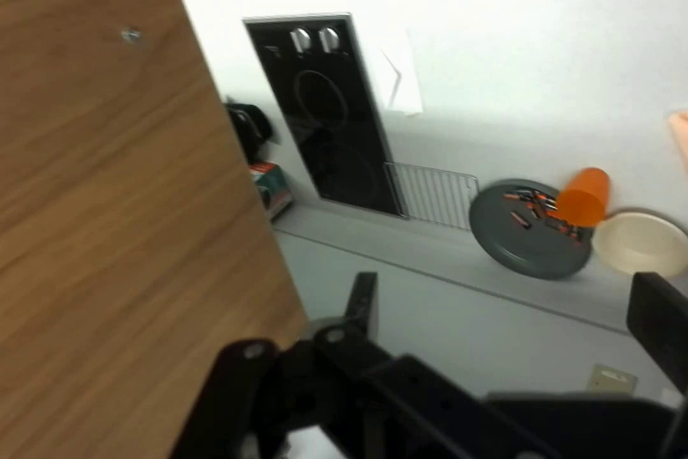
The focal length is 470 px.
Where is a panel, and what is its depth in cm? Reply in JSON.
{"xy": [139, 192], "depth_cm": 27.5}
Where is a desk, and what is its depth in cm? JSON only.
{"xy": [528, 83], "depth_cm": 74.6}
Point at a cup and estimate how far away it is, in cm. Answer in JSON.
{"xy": [582, 198], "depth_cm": 74.2}
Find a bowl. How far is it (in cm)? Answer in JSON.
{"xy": [643, 246], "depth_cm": 83.8}
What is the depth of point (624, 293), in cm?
92.1
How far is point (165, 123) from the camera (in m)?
0.28
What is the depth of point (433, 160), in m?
0.98
